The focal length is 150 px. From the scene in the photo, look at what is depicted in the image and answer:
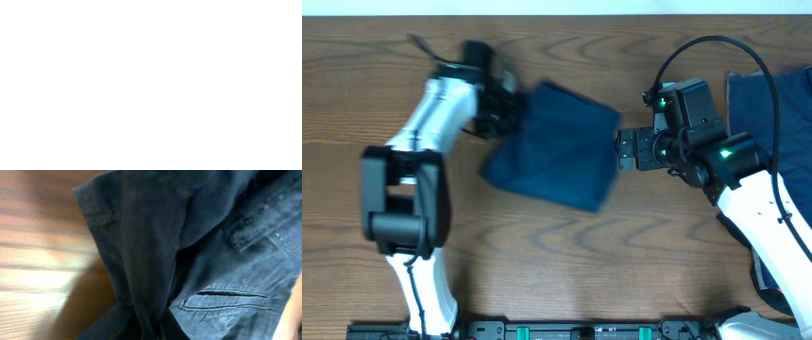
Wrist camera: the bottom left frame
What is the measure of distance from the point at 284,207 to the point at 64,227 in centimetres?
25.3

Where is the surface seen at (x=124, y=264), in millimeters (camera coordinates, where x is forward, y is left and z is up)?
(129, 24, -8)

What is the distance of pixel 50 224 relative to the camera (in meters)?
0.102

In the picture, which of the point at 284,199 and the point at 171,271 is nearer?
the point at 171,271

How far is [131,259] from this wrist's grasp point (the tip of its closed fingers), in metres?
0.048

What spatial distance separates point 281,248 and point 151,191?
0.224m

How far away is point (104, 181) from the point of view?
4.17 inches

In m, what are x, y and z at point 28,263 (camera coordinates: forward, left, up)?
(0.105, 0.086, -0.006)

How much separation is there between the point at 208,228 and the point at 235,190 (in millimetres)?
49

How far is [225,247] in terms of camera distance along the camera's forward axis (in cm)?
18.1

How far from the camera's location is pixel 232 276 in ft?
0.660

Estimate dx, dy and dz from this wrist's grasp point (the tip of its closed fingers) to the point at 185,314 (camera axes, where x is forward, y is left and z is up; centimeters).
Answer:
(9.0, -4.3, -3.8)

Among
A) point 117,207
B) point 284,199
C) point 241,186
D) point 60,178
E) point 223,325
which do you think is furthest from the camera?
point 223,325

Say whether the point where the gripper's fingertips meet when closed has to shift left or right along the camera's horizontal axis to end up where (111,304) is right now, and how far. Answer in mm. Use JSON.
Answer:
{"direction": "left", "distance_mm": 36}

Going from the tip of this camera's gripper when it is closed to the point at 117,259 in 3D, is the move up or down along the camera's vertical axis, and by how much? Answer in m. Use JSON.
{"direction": "up", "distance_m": 0.030}

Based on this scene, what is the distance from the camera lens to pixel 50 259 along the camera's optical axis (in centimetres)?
10.9

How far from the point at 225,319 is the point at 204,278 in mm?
98

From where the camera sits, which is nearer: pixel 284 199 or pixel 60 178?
pixel 60 178

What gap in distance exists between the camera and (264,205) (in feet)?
0.604

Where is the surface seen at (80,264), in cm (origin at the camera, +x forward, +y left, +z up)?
(11.9, 5.6, -0.7)

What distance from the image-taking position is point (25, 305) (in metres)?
0.113

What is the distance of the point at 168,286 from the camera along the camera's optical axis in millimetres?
156

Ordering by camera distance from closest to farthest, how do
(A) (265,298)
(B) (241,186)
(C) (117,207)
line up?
1. (C) (117,207)
2. (B) (241,186)
3. (A) (265,298)

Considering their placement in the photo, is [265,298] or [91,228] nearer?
[91,228]

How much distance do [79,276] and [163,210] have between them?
89mm

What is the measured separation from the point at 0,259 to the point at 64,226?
44 millimetres

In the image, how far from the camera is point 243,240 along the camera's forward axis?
189 mm
